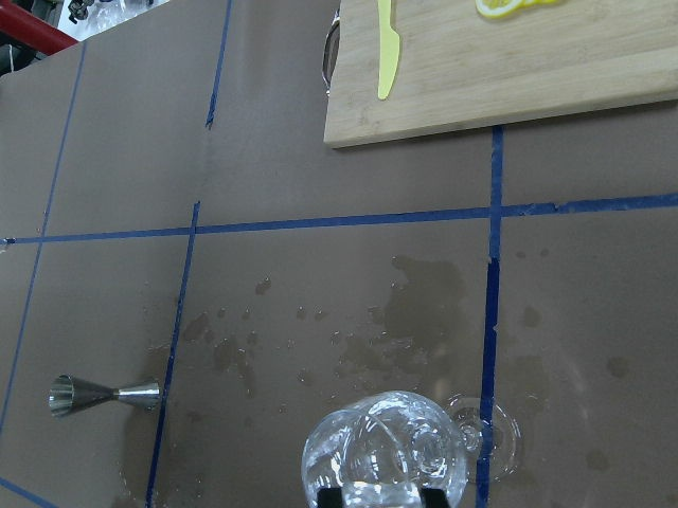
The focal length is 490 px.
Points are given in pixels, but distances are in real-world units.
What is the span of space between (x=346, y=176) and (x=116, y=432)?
1.509 feet

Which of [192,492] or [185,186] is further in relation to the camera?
[185,186]

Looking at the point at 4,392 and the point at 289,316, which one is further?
the point at 4,392

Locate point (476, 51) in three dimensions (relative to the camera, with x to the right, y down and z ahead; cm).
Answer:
(12.8, -19.0, 46.3)

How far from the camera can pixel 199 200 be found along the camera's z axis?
660 mm

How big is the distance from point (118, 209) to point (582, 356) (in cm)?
67.3

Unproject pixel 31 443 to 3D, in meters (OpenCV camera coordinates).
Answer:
(-0.478, 0.297, 0.753)

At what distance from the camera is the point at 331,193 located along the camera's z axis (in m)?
0.541

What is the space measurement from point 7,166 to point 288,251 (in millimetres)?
804

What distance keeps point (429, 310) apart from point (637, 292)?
0.542 feet

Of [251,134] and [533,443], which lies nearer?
[533,443]

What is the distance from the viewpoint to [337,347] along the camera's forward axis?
49.5 centimetres

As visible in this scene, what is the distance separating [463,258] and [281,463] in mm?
277

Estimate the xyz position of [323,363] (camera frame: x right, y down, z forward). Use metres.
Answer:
(-0.017, 0.113, 0.499)

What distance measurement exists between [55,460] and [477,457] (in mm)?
626

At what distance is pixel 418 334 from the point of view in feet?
1.479

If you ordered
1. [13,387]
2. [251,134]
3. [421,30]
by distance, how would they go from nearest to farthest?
[421,30], [251,134], [13,387]

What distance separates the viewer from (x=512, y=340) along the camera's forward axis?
406 millimetres

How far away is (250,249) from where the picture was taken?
0.589 m

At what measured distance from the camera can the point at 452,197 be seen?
1.515 feet

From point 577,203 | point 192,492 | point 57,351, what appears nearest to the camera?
point 577,203

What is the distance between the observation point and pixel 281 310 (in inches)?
21.42

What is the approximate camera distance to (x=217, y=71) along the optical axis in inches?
27.50
